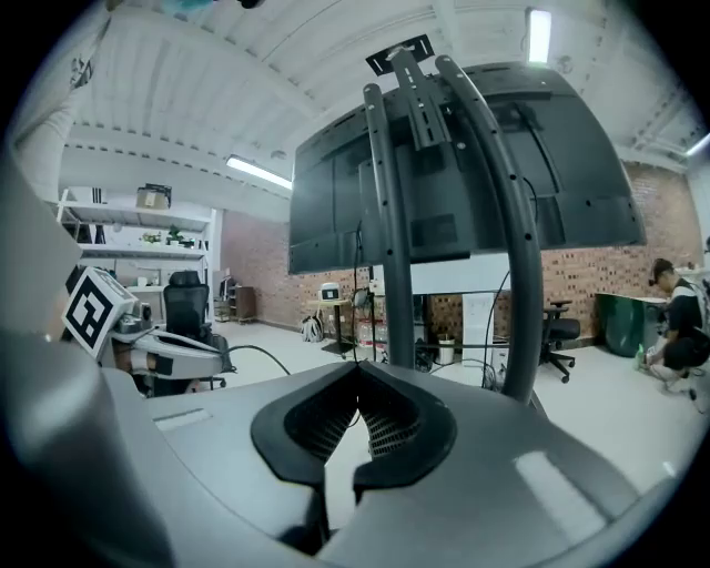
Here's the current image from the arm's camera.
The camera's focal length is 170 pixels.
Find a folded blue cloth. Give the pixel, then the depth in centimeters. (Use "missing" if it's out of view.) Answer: missing
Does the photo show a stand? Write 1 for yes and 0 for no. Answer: 1
